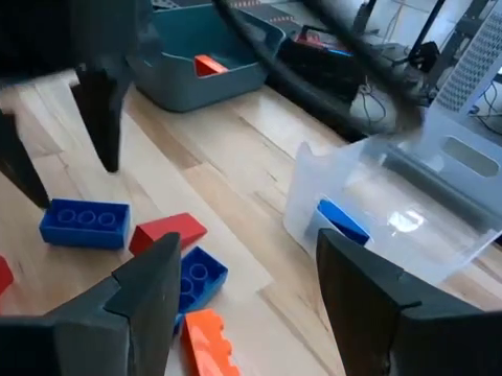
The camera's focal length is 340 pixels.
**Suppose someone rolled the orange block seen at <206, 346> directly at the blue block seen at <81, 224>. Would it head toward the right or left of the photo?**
Left.

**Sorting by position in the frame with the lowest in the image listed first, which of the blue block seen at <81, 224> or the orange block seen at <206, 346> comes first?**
The orange block.

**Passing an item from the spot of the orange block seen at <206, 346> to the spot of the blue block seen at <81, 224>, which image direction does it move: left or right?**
Left.

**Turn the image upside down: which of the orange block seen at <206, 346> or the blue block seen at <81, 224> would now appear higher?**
The orange block.

